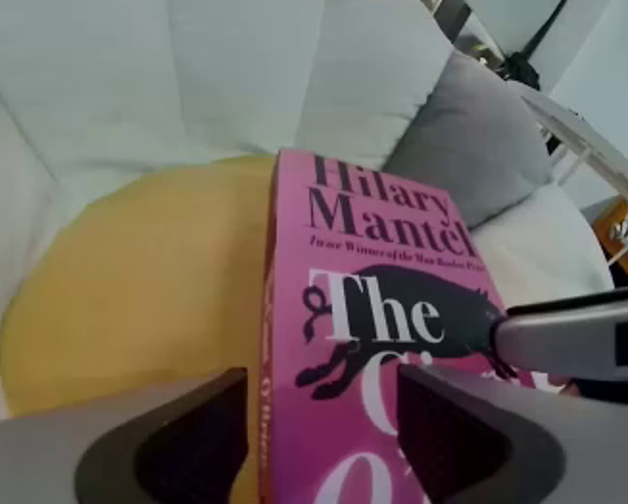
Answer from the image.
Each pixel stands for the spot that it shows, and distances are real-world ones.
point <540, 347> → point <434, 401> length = 0.08 m
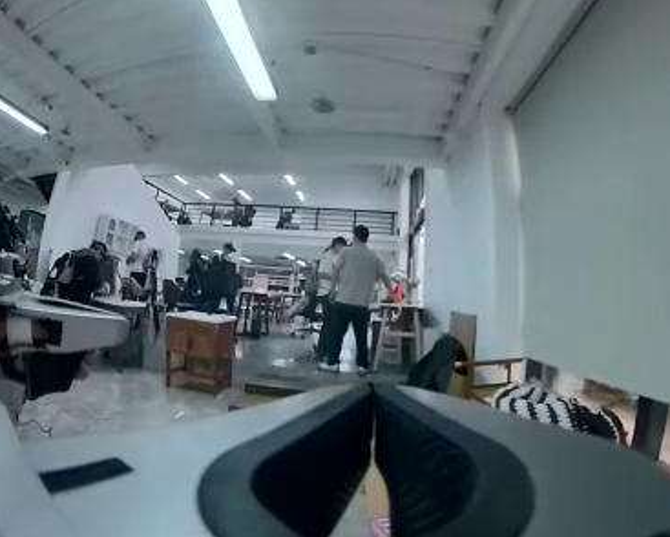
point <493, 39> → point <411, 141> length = 1.55 m
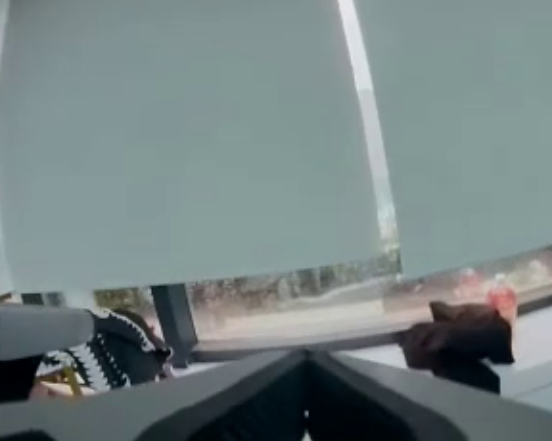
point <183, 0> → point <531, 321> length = 1.77 m
